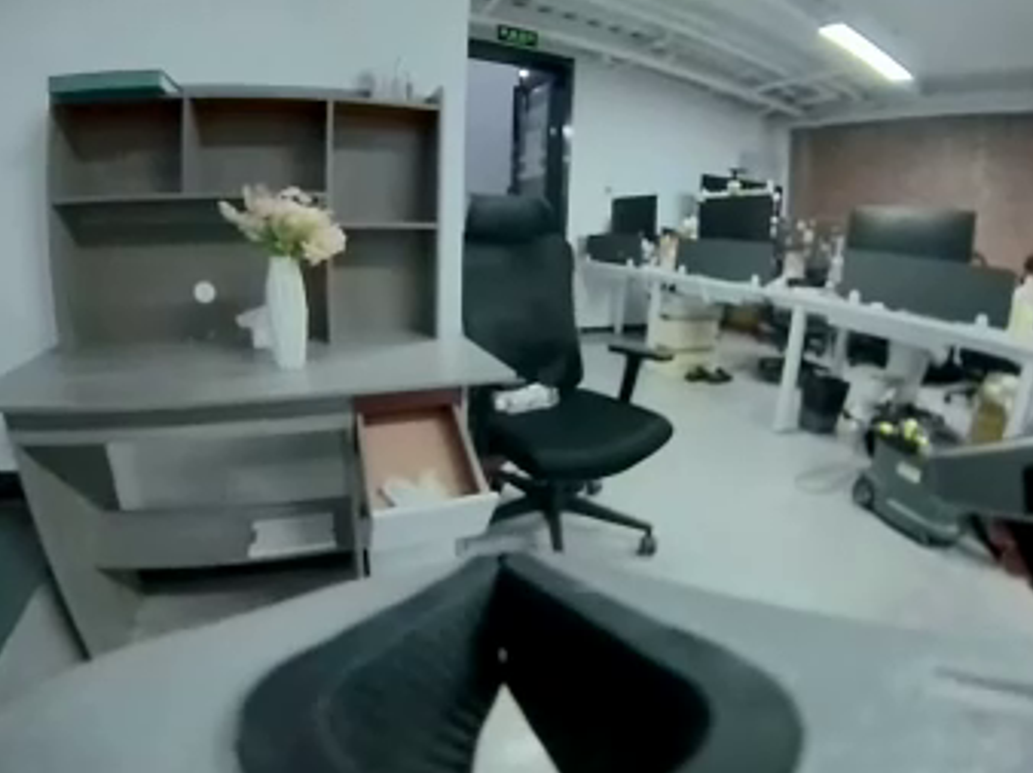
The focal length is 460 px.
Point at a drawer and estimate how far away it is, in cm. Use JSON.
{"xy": [414, 441], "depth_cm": 85.3}
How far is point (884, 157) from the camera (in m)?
3.427
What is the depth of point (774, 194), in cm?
217.3
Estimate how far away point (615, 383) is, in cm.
295.6
